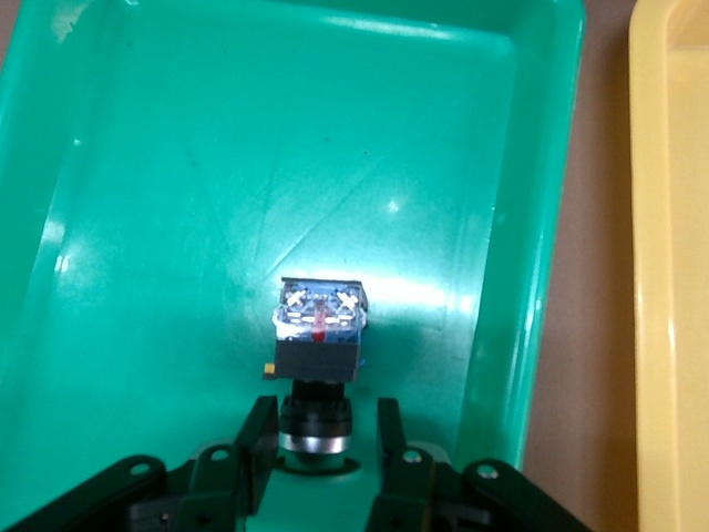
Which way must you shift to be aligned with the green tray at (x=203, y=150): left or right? Going by the photo, left.
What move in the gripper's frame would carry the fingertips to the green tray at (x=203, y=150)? The hand-frame displacement from the fingertips to the green tray at (x=203, y=150) is 6.4 cm to the left, 11.1 cm up and 5.9 cm forward.
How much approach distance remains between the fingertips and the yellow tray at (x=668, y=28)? 3.8 cm from the fingertips.
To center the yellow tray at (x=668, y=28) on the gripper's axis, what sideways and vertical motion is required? Move the gripper 14.6 cm to the right and 16.0 cm up.
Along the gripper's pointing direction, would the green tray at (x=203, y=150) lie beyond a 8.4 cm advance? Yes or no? no
